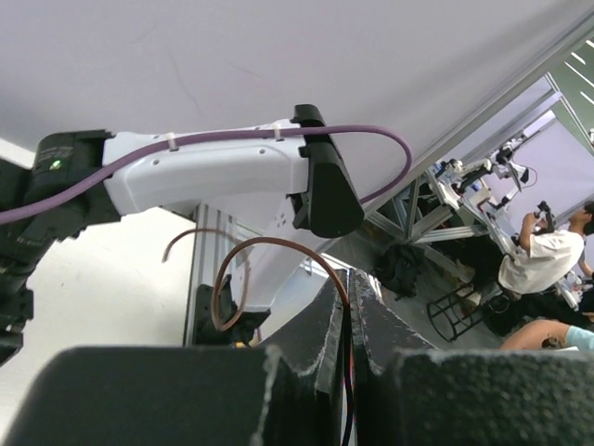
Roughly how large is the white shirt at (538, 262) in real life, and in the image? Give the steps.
Real span ~ 62.4 cm
Endpoints: (508, 289), (574, 232)
Apparent span = sqrt((574 - 508)**2 + (289 - 232)**2) = 87 px
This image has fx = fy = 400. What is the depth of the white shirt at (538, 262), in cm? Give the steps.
Distance from the camera = focal length * real span / apparent span = 400 * 62.4 / 87 = 286.9 cm
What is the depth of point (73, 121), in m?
0.71
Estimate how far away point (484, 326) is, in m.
4.15
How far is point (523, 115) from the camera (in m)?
3.09
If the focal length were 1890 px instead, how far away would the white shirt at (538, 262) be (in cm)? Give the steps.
Distance from the camera = focal length * real span / apparent span = 1890 * 62.4 / 87 = 1355.6 cm
